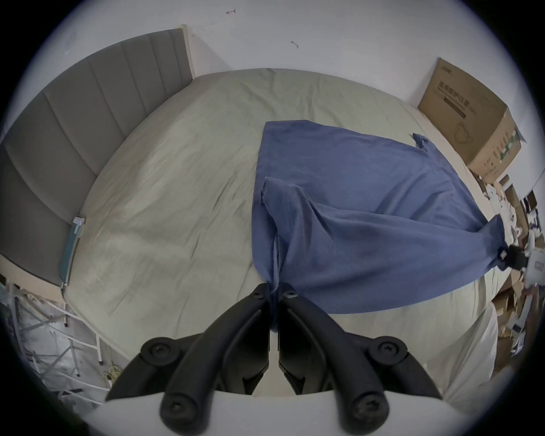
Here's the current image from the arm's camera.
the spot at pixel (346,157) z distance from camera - 0.25 m
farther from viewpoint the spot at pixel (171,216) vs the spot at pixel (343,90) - The spot at pixel (343,90)
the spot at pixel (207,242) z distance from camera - 0.19 m
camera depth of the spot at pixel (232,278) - 0.17 m
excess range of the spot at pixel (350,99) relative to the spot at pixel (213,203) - 0.22 m
